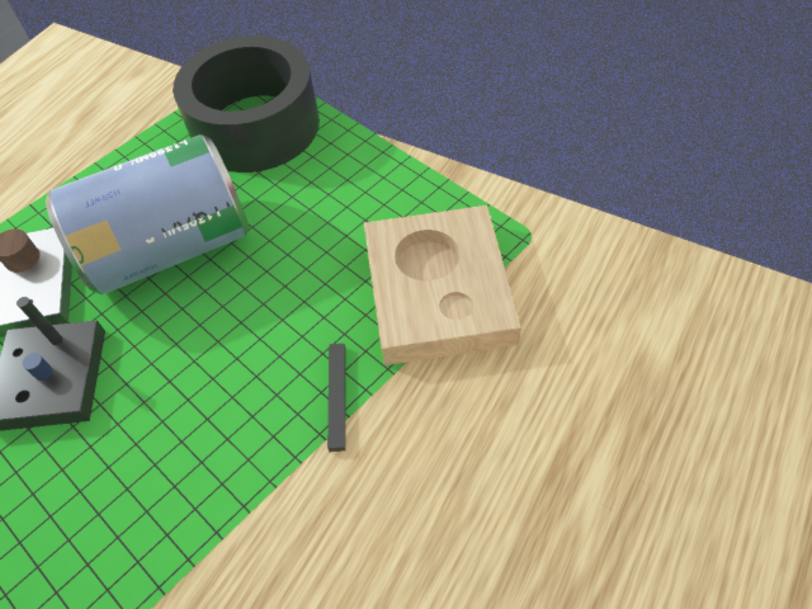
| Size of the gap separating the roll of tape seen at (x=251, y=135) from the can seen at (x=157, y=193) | 19 millimeters |
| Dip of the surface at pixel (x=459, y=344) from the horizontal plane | 90 degrees |
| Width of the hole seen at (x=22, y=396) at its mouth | 9 millimeters |
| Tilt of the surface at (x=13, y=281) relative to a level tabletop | 0 degrees |
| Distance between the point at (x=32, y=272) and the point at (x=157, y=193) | 120 millimeters |
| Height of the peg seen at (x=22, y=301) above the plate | 44 millimeters |
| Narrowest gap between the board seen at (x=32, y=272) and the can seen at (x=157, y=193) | 11 millimeters |
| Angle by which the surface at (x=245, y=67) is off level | 90 degrees |
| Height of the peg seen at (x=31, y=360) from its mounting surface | 15 millimeters |
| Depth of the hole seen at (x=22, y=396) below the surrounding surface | 5 millimeters |
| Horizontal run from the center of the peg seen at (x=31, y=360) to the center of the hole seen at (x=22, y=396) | 18 millimeters |
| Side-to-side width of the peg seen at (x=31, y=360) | 11 millimeters |
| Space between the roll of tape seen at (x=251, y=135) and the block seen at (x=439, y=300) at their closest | 105 millimeters |
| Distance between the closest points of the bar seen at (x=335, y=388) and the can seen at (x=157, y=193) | 101 millimeters |
